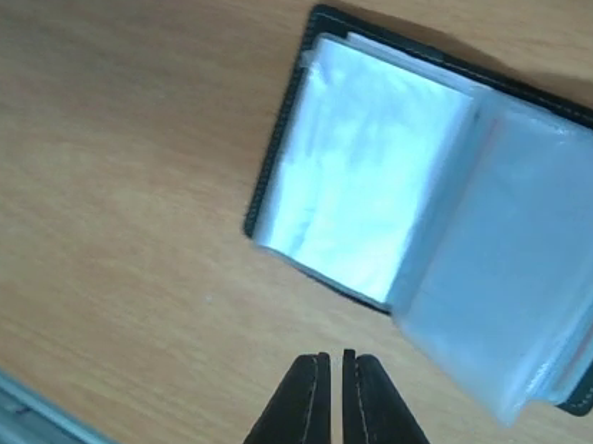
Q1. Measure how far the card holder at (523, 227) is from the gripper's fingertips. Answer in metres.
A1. About 0.120 meters

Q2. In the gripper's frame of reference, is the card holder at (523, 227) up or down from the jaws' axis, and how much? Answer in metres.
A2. 0.026 meters down

